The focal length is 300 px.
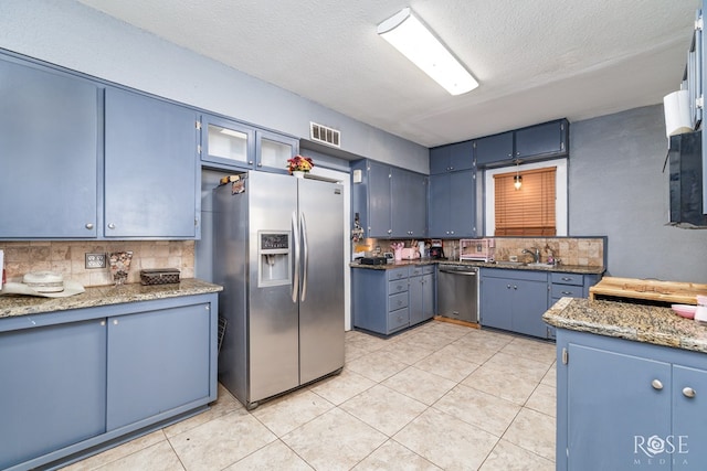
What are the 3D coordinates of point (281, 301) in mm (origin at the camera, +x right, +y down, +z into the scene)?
(-582, 533, 2400)

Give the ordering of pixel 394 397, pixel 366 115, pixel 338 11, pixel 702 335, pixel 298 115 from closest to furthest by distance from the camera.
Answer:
pixel 702 335
pixel 338 11
pixel 394 397
pixel 298 115
pixel 366 115

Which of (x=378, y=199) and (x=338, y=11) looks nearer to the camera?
(x=338, y=11)

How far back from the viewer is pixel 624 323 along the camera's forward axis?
3.97ft

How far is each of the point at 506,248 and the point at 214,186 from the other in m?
4.08

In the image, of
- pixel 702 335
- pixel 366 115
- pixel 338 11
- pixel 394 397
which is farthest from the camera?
pixel 366 115

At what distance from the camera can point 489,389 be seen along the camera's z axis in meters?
2.56

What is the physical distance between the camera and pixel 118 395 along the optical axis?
73.5 inches

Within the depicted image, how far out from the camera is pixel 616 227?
366 cm

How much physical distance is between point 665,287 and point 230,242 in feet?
10.1

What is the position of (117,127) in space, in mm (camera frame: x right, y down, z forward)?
(-1608, -738, 2035)

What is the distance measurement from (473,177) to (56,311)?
15.5ft

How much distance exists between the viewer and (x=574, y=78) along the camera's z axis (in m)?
2.83

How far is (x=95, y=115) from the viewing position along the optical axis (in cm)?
196

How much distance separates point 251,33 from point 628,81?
346cm

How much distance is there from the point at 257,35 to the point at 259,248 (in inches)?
62.3

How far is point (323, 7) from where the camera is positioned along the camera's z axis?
6.34 ft

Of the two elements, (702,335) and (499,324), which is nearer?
(702,335)

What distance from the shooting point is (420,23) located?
2016mm

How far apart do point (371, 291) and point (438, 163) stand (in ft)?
8.19

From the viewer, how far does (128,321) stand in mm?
1901

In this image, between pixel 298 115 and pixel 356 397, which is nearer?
pixel 356 397

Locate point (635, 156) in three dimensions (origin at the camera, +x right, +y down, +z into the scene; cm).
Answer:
(335, -94, 354)
